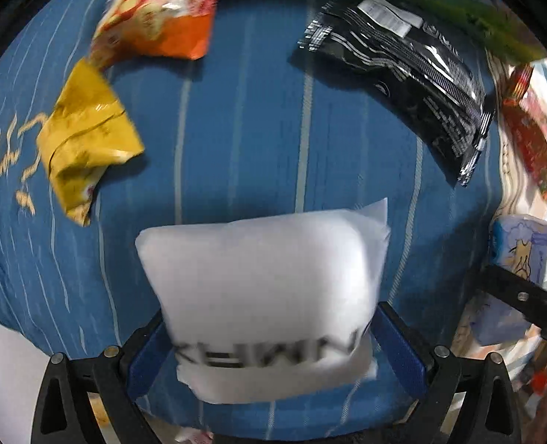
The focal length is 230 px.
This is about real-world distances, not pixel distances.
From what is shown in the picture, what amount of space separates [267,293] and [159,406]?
20.9cm

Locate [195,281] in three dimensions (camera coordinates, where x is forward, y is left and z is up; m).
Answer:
(0.073, 0.026, -0.020)

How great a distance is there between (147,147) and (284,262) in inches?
3.66

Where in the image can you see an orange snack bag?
[156,25]

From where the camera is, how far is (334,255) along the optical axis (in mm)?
75

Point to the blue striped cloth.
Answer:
(237, 133)

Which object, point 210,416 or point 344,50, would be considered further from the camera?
point 210,416

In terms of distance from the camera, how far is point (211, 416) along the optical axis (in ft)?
0.48

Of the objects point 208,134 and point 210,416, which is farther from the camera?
point 210,416

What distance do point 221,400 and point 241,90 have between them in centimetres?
14.5

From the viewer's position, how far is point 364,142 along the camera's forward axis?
0.332 ft

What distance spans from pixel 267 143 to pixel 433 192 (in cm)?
9.5

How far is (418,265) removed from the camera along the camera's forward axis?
11.3 centimetres

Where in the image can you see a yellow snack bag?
[86,140]

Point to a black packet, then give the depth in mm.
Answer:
(404, 70), 87 mm

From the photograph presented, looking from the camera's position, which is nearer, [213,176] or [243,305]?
[243,305]

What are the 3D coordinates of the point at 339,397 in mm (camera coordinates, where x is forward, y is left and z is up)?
(138, -53, -140)

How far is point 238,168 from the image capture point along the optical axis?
0.10 meters

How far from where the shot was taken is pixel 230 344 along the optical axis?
0.07 metres

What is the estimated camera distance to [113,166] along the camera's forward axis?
0.345 feet

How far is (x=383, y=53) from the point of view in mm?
86
